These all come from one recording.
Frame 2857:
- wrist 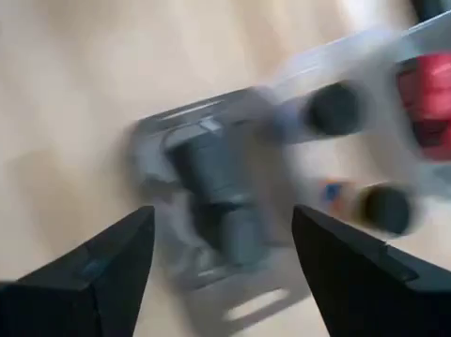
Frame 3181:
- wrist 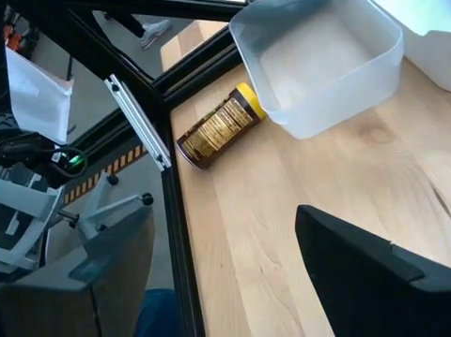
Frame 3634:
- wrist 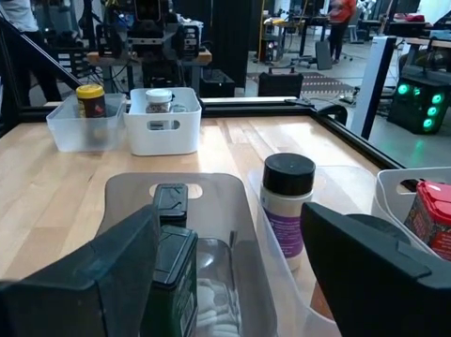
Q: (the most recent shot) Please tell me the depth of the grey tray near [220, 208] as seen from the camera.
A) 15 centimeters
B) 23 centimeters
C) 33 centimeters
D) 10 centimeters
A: C) 33 centimeters
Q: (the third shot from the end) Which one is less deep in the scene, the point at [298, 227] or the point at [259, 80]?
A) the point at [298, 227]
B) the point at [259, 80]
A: A) the point at [298, 227]
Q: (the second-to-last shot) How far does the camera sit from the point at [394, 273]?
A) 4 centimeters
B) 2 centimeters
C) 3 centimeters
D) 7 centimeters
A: D) 7 centimeters
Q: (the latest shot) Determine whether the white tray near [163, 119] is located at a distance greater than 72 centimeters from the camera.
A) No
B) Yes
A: A) No
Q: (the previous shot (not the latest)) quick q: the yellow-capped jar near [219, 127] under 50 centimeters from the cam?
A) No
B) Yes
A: B) Yes
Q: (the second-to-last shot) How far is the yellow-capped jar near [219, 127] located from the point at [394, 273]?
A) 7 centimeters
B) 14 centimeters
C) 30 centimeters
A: C) 30 centimeters
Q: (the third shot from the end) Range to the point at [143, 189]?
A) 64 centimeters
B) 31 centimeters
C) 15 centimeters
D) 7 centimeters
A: B) 31 centimeters
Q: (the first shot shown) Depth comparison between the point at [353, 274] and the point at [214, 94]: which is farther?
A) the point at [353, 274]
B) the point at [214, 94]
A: B) the point at [214, 94]
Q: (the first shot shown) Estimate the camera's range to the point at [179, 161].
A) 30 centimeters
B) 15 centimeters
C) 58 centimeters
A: A) 30 centimeters
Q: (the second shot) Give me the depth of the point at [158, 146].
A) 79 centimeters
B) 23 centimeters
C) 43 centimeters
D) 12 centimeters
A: C) 43 centimeters
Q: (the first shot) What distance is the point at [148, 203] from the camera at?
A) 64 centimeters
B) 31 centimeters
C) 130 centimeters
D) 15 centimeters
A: B) 31 centimeters
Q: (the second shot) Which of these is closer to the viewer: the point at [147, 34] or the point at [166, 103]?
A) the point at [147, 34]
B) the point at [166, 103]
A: B) the point at [166, 103]
